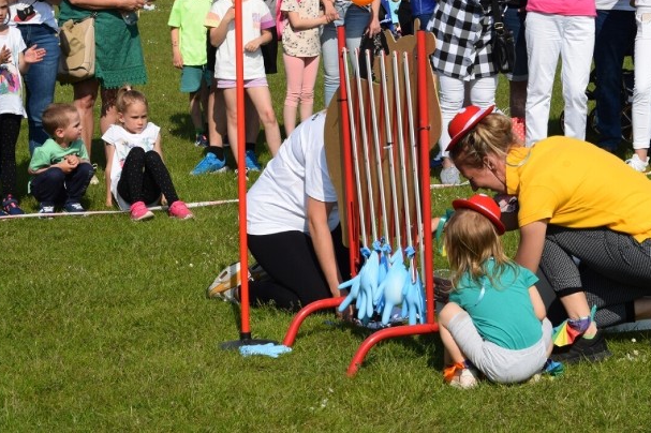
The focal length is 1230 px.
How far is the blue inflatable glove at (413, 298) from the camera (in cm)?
516.8
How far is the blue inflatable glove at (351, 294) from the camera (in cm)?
522.1
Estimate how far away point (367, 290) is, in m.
5.137
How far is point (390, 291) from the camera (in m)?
5.094
